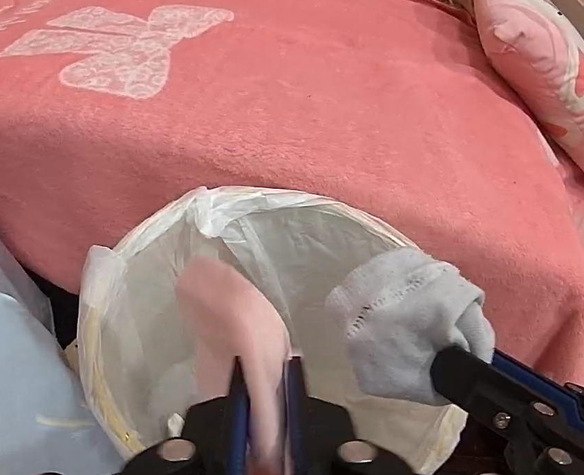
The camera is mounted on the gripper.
Q: What's the camera's distance to the spot at pixel <307, 416>?
A: 0.089 metres
Q: Farther one, the spot at pixel <285, 21> or the spot at pixel <122, 312>?
A: The spot at pixel <285, 21>
Q: I want the depth gap: how far behind the spot at pixel <355, 452> is the spot at pixel <314, 5>?
A: 0.535 metres
Q: I want to know how far the spot at pixel <307, 416> is from the spot at pixel <305, 424>.
A: 0.003 metres
Q: More than 0.6 metres between the camera and the spot at pixel <220, 119>? Write 1 for yes and 0 for no.
A: 0
Q: Depth of the spot at pixel <305, 424> from the viewer?
A: 0.086 metres
